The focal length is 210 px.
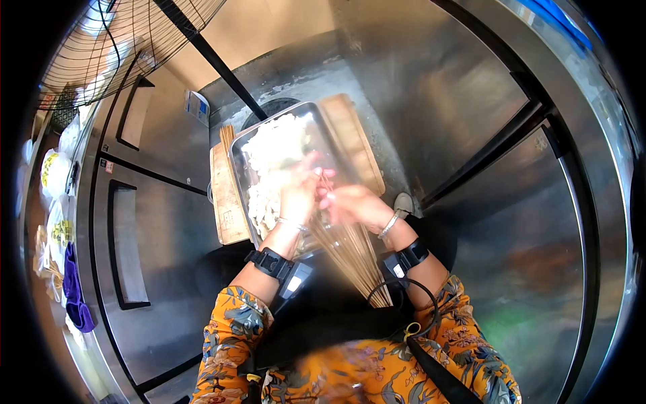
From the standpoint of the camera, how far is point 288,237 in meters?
0.305

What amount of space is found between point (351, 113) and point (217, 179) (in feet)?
1.477

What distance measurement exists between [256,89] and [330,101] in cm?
70.9

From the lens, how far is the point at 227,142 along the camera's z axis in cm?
56.3

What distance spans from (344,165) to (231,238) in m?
0.373

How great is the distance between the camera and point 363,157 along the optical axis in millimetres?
517

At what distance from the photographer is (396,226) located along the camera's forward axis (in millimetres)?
321

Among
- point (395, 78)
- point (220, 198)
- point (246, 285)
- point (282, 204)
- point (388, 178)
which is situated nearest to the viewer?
point (246, 285)

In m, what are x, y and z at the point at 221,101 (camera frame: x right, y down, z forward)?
(-0.636, -0.605, 0.957)

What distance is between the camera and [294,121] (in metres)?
0.505

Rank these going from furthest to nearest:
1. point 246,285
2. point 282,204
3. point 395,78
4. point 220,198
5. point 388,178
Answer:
1. point 388,178
2. point 220,198
3. point 395,78
4. point 282,204
5. point 246,285

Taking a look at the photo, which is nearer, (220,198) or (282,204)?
(282,204)

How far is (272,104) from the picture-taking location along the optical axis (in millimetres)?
987

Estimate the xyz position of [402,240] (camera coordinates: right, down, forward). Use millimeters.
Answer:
(115, 55, 320)

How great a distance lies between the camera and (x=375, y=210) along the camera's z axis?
33.3cm

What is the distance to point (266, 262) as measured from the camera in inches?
11.29

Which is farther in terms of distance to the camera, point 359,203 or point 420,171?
point 420,171

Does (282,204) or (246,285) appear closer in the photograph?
(246,285)

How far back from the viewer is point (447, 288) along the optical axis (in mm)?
289

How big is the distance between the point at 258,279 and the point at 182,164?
0.642 m

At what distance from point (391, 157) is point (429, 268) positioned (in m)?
0.674

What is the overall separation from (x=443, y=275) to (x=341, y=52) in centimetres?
117.8

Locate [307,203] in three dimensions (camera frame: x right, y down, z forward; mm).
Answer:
(-38, -6, 322)
